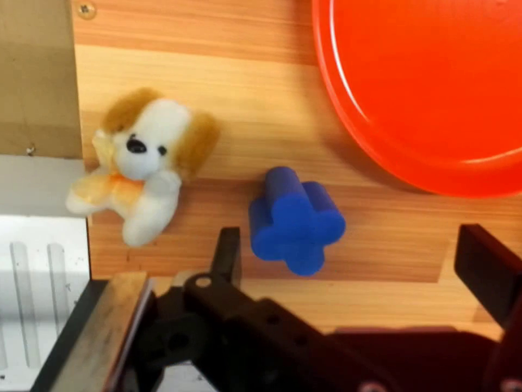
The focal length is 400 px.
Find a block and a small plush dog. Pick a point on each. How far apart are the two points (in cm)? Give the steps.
Block: at (298, 225), depth ≈ 17.0 cm
Small plush dog: at (147, 157), depth ≈ 16.6 cm
Offset in the image plane ≈ 6.9 cm
Depth offset = 17.0 − 16.6 = 0.4 cm
Straight-line distance = √(offset in the image plane² + depth offset²) = √(6.9² + 0.4²) = 6.9 cm
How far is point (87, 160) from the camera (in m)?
0.20
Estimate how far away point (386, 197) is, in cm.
21.9
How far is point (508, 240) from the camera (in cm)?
23.7
